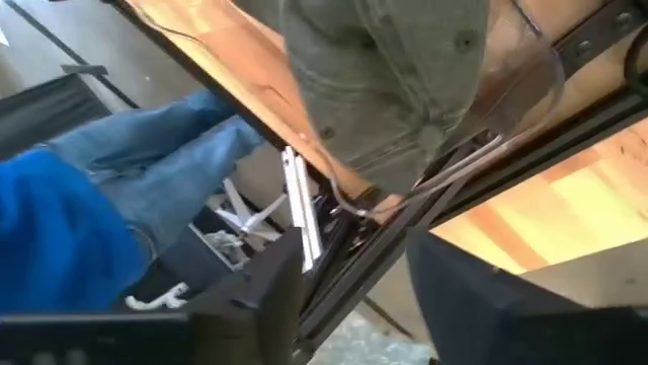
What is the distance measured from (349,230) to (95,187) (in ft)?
2.042

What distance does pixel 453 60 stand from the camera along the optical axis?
0.172 metres

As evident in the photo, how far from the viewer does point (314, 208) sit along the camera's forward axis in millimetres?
379

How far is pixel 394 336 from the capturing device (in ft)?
7.518

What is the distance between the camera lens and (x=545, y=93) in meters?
0.232

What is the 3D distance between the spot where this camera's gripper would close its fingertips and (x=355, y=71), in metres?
0.120

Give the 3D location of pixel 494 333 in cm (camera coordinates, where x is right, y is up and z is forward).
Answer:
(3.1, -2.8, 6.1)

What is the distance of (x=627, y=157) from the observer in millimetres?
241

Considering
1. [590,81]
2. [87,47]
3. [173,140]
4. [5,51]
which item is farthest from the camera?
[5,51]

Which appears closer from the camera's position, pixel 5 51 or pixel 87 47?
pixel 87 47

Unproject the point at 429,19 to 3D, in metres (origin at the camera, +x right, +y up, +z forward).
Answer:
(0.049, 0.080, 0.159)

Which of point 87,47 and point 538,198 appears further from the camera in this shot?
point 87,47

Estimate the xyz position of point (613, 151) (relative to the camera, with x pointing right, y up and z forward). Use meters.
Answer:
(0.211, 0.024, 0.241)

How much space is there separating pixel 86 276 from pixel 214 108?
0.695m

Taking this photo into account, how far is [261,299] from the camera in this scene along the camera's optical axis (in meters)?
0.060

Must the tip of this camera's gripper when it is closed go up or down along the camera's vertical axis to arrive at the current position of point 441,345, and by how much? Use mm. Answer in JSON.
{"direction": "down", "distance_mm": 22}

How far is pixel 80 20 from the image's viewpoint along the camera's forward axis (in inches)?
70.11

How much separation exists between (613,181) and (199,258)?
1.462 m

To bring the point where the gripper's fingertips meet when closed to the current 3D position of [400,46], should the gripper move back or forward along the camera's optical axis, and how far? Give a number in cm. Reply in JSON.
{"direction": "forward", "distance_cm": 6.0}

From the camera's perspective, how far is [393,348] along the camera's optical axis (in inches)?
88.69

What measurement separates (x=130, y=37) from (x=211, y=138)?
1113 millimetres

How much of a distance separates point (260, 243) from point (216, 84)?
1.909 m

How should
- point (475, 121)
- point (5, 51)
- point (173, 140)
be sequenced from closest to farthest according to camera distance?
point (475, 121)
point (173, 140)
point (5, 51)

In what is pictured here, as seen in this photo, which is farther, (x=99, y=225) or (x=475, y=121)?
(x=99, y=225)

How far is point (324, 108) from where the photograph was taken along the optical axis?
0.697ft

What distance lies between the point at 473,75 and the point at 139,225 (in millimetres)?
775

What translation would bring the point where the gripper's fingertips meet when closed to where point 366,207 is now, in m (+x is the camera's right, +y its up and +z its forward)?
(0.032, -0.008, 0.270)
